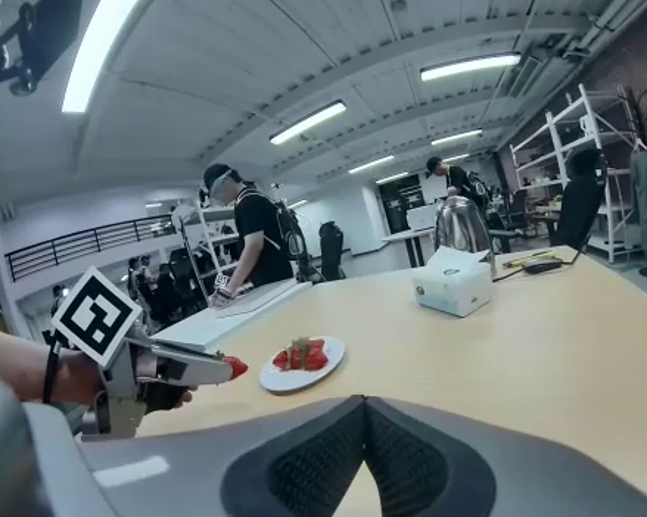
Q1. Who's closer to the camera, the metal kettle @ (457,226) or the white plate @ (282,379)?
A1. The white plate

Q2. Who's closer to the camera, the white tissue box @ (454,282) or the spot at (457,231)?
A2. The white tissue box @ (454,282)

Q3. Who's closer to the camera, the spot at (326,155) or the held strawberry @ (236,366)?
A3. The held strawberry @ (236,366)

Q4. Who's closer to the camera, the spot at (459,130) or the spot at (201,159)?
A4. The spot at (201,159)

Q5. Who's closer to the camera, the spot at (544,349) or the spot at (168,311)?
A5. The spot at (544,349)

